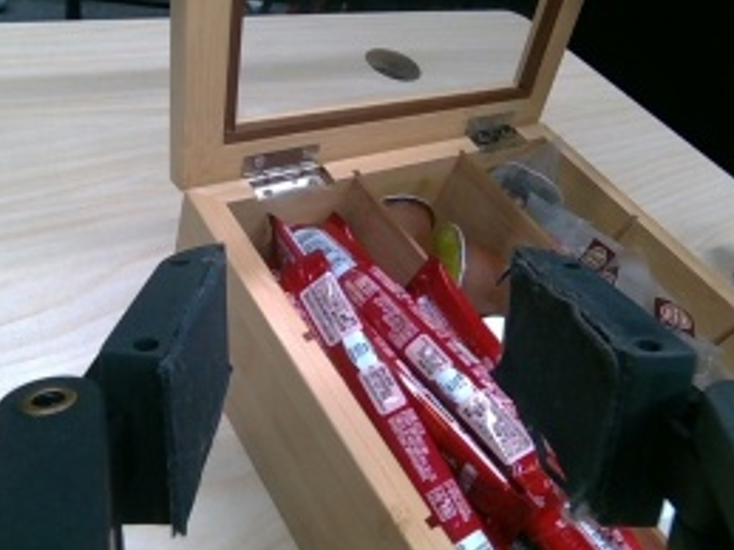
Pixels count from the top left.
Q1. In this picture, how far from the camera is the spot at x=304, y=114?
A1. Maybe 26.7 cm.

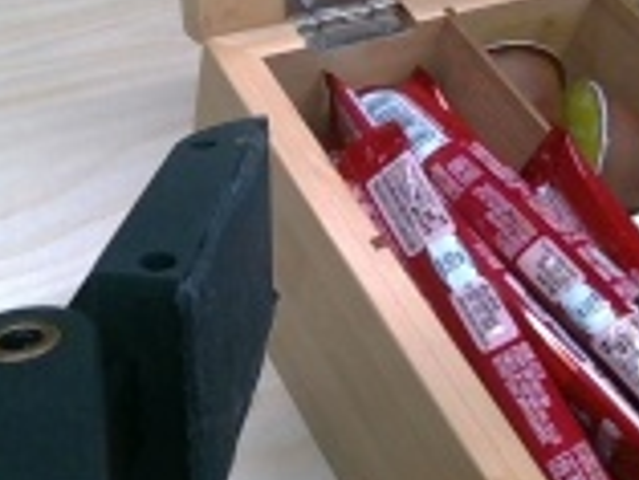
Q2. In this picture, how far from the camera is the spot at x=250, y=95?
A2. Maybe 23.6 cm.

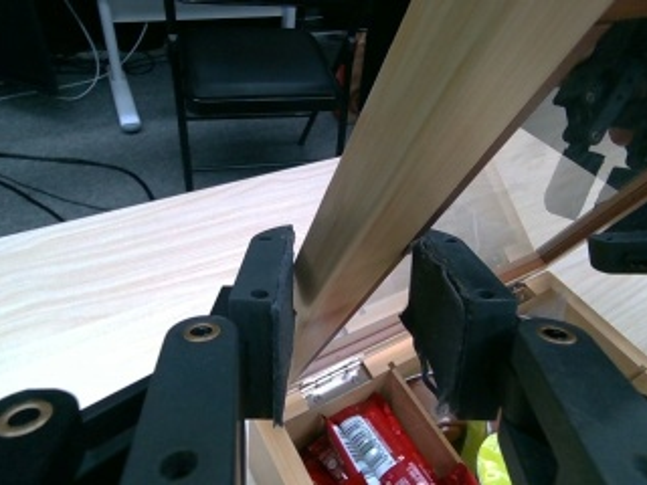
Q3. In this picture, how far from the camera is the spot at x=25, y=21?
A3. Maybe 127.3 cm.

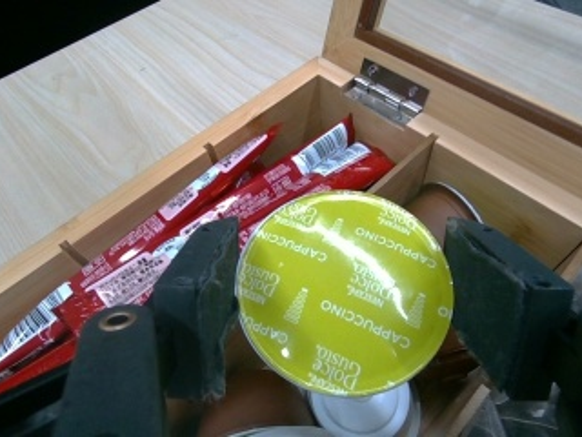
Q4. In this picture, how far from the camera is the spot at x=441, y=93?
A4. Maybe 16.9 cm.

